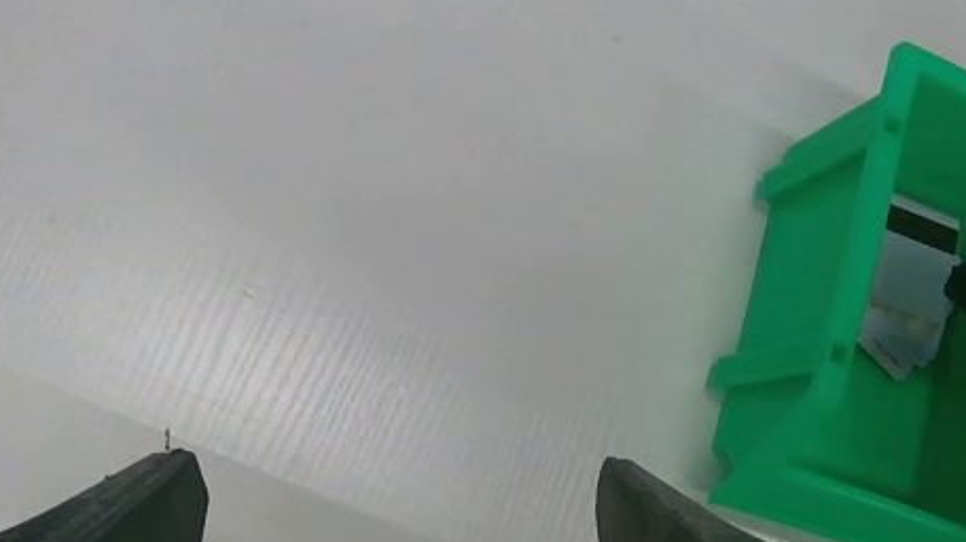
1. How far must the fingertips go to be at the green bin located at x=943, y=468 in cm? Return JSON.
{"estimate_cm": 30.7}
